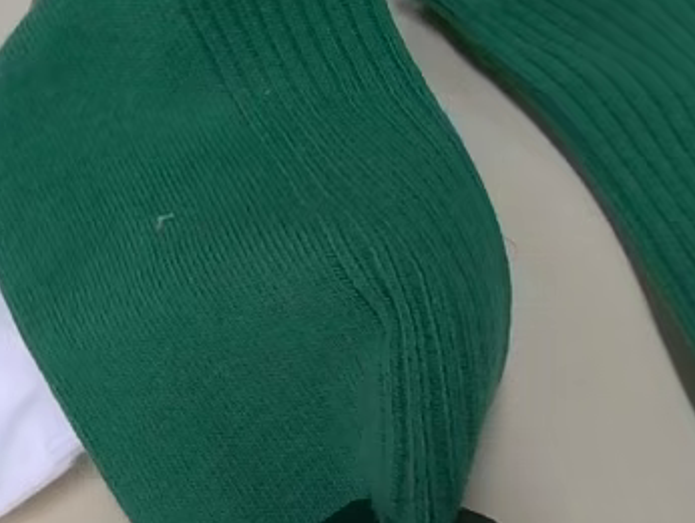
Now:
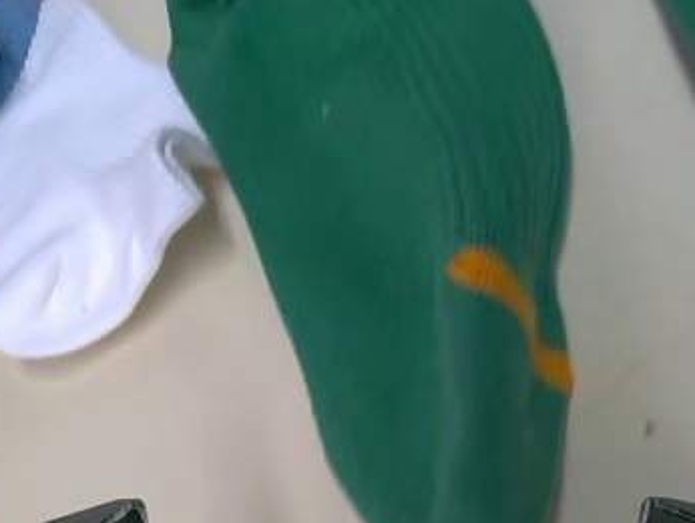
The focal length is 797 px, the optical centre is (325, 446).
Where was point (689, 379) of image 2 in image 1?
out of view
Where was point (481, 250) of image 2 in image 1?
moved
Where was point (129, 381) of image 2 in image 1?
out of view
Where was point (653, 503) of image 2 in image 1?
on the gripper
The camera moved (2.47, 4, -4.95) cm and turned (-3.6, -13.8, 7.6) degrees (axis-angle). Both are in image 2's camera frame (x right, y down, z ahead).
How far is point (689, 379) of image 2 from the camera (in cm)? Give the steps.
In image 1: out of view, so can't triangulate
Estimated depth ≈ 12.1 cm
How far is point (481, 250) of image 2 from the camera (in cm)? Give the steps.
In image 1: it moved, so can't triangulate
Estimated depth ≈ 13.0 cm
